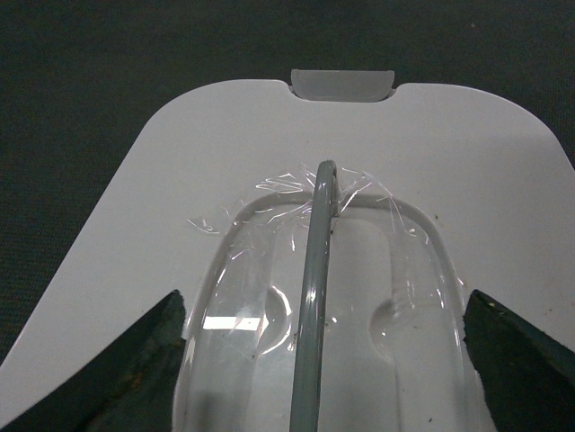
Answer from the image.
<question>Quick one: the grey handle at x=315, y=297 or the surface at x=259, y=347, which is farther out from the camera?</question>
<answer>surface at x=259, y=347</answer>
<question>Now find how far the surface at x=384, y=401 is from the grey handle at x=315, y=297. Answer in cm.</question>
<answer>4.9</answer>
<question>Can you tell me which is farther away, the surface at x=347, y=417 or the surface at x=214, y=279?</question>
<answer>surface at x=214, y=279</answer>
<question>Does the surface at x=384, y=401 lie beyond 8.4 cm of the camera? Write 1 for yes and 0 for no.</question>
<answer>1</answer>
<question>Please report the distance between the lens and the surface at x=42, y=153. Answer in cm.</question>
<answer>22.0</answer>
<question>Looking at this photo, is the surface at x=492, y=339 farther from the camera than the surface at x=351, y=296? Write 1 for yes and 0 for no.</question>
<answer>0</answer>
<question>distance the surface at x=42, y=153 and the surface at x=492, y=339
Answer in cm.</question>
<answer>25.3</answer>
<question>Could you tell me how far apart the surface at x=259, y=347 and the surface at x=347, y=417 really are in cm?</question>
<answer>3.5</answer>
